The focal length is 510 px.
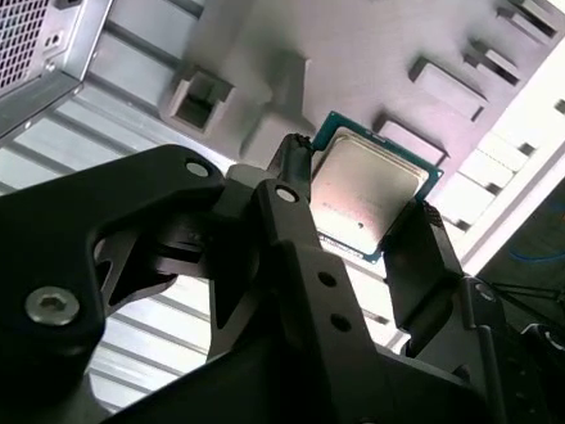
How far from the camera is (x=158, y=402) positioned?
64 mm

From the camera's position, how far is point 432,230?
5.33 inches

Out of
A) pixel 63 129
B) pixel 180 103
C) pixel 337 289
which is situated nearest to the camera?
pixel 337 289

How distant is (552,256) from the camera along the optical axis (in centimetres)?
140.3

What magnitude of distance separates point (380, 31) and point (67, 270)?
1.030ft

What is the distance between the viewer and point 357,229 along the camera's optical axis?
0.15 m

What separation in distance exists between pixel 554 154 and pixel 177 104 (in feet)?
0.94

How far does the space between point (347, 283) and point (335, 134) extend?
5.9 centimetres

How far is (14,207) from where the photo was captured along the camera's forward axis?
0.263ft

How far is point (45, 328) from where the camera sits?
2.53 inches

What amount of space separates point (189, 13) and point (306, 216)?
28.6 cm

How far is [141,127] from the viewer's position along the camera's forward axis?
391 millimetres

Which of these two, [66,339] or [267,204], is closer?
[66,339]

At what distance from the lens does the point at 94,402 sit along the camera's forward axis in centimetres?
6.9

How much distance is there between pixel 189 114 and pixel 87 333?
29.5cm

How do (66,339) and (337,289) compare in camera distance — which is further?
(337,289)

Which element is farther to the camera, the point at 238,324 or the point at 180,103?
the point at 180,103

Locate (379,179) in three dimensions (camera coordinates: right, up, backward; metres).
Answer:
(0.028, 0.009, -0.144)

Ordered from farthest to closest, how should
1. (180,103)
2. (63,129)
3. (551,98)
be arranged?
(63,129) > (551,98) > (180,103)

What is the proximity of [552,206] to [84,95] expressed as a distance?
1.30 meters

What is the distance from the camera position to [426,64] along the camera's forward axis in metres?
0.34

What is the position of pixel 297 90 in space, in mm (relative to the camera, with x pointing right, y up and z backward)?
(9, 67, -285)

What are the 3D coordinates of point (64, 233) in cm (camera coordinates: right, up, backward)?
(-3.3, -0.3, -7.9)
